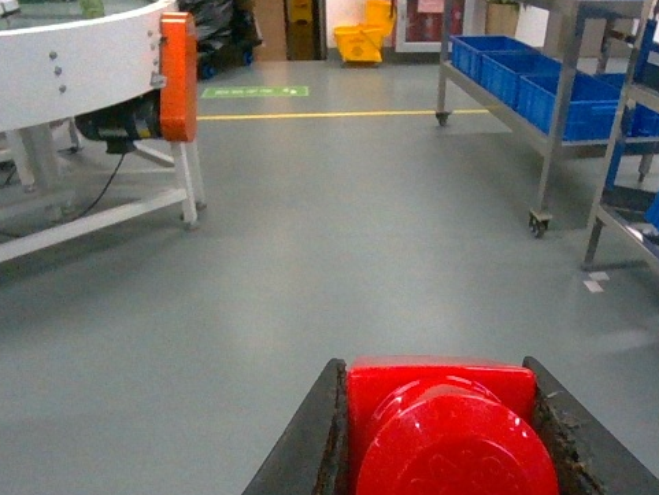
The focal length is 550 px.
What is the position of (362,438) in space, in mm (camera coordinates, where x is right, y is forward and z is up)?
(5, 80, -28)

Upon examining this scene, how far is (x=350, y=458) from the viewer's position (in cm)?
7.9

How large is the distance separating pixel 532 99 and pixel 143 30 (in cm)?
149.5

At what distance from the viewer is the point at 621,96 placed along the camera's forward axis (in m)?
1.704

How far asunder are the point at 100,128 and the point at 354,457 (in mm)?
2121

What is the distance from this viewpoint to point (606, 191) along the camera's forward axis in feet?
6.062

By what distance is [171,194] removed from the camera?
226.0 cm

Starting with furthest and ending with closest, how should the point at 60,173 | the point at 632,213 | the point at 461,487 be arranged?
the point at 60,173, the point at 632,213, the point at 461,487

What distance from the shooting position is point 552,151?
2036mm

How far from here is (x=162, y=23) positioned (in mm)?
1949

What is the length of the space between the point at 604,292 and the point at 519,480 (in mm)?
2035

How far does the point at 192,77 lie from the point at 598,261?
65.46 inches

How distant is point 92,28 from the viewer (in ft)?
5.446

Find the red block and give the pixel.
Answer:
(452,477)

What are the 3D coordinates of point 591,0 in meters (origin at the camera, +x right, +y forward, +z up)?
(0.868, 1.772, 0.822)

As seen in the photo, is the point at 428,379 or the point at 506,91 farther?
the point at 506,91

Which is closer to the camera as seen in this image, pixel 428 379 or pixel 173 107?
pixel 428 379

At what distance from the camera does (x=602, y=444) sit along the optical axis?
7.2 centimetres
